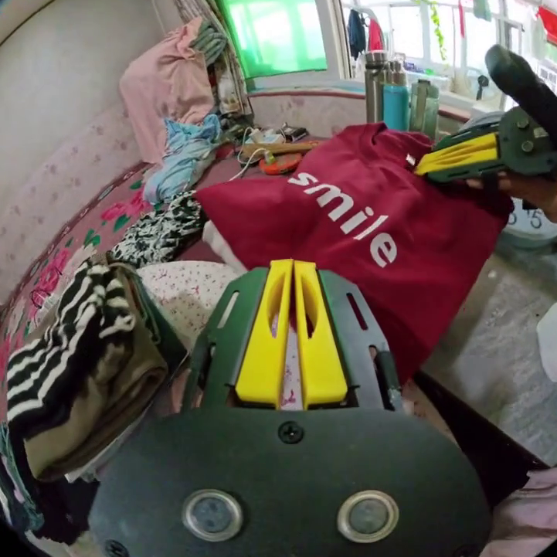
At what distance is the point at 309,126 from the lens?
3.069 ft

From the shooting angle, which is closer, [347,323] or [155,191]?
[347,323]

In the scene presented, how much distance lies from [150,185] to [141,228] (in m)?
0.269

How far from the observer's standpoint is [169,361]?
31.9cm

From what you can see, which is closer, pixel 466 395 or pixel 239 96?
pixel 466 395

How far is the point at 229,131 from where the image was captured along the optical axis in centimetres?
109.6

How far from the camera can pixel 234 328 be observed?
84 mm

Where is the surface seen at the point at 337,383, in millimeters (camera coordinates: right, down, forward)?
(19, 34, 65)

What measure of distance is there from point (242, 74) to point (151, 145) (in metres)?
0.792

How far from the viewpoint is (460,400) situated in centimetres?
19.6

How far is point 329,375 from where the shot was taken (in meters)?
0.068

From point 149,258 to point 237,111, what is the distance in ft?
3.504

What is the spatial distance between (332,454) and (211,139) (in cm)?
133.8

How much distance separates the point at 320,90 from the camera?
74.0 cm

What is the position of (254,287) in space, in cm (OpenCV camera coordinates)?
(-1.1, 0.4, 10.1)

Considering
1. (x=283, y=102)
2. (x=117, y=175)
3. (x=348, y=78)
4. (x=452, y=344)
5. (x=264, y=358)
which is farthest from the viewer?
(x=117, y=175)

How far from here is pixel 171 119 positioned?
99.3 cm

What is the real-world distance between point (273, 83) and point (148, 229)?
3.462 ft

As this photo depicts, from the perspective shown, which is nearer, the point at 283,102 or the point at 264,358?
the point at 264,358

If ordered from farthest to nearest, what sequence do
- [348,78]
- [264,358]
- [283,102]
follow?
1. [283,102]
2. [348,78]
3. [264,358]

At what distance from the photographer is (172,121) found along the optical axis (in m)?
0.996

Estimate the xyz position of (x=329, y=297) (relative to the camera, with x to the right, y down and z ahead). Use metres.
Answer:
(0.023, 0.008, 0.095)

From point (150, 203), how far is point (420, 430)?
1313mm
